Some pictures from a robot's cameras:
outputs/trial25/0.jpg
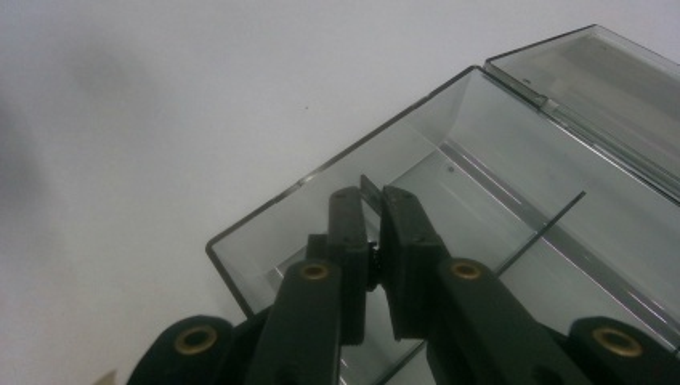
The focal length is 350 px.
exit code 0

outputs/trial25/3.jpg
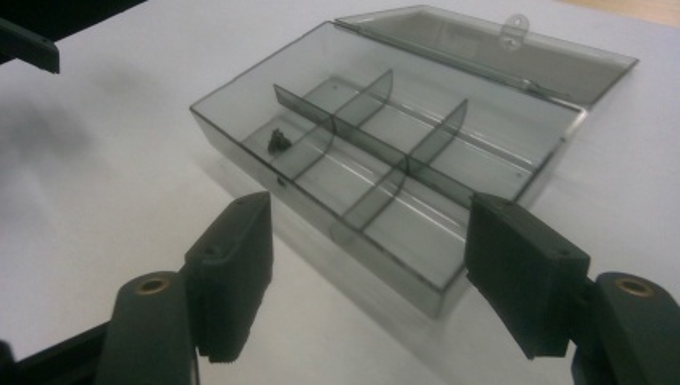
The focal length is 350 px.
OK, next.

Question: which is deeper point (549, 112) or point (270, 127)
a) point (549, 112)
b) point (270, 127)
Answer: b

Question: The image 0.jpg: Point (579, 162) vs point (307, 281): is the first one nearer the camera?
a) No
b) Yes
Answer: a

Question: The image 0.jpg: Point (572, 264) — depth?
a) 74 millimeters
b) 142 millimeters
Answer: b

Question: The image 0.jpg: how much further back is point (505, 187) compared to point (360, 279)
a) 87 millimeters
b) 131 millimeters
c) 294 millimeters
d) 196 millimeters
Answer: a

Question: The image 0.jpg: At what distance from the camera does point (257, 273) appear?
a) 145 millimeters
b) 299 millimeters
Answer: a

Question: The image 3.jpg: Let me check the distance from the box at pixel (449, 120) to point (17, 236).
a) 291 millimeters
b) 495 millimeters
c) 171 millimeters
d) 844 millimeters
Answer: a

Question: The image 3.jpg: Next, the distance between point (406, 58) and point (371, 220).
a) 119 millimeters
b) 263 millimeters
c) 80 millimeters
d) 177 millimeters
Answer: a

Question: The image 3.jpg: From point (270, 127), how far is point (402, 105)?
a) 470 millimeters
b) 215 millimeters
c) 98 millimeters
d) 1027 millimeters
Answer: c

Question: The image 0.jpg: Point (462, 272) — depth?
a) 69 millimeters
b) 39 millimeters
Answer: a

